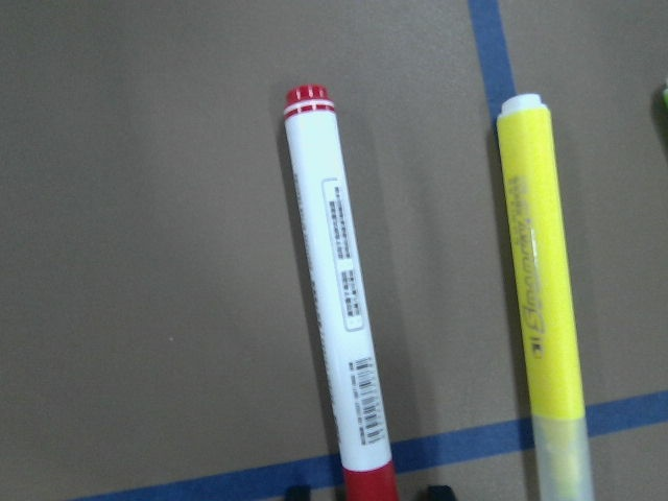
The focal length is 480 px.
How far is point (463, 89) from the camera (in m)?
0.157
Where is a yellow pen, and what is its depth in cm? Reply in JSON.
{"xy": [525, 122], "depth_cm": 14.4}
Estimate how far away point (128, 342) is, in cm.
14.9
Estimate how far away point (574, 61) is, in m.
0.159
